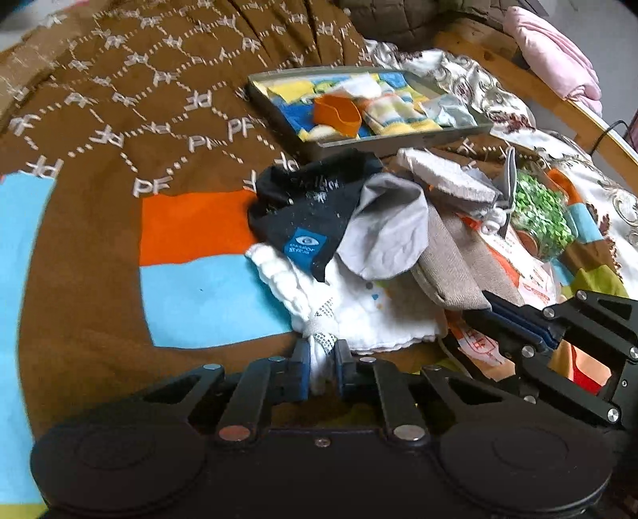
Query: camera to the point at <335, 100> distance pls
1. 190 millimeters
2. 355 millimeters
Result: 2
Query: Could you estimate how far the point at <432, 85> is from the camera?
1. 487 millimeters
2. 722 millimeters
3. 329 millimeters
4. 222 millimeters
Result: 1
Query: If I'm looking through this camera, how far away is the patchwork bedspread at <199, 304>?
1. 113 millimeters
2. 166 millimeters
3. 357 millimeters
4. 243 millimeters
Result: 2
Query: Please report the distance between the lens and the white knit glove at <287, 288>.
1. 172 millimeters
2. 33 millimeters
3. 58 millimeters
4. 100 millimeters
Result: 1
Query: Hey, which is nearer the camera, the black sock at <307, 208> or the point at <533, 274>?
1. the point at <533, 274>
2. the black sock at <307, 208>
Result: 2
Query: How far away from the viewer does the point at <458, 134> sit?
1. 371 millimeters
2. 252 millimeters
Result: 1
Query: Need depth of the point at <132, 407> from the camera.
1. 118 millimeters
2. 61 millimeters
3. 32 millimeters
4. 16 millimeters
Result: 2
